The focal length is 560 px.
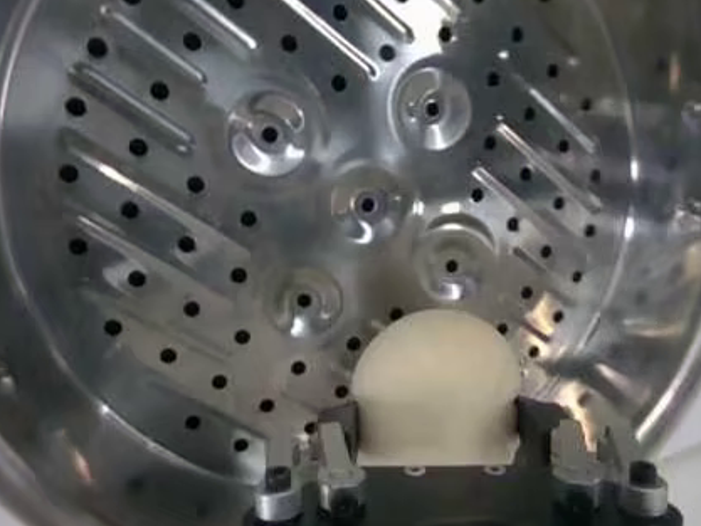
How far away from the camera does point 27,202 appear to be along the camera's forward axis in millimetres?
220

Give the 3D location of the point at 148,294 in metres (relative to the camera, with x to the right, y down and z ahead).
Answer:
(-0.082, 0.013, 0.238)

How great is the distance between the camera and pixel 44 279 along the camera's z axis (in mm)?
225

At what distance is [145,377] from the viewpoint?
0.243 meters

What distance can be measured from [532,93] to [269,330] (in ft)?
0.535

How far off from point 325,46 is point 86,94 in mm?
92

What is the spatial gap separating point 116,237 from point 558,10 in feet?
0.712

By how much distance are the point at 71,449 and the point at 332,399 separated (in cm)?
10.8

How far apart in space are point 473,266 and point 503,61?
3.73 inches

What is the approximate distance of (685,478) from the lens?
499mm

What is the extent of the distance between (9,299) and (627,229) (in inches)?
10.85

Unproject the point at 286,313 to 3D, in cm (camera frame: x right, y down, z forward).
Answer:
(-2.7, 2.3, 25.0)

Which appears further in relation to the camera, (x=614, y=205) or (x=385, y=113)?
(x=614, y=205)

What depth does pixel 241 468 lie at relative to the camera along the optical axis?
0.877 feet

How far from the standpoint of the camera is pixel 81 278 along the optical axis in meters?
0.231

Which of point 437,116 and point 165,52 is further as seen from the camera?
point 437,116

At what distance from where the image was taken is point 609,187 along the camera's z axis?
27.1 centimetres

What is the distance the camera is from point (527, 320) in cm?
27.5

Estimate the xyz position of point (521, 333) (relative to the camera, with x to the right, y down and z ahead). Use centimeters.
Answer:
(8.8, 3.6, 27.6)

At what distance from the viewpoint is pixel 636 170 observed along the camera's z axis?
268 millimetres

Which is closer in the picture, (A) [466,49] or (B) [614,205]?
(A) [466,49]
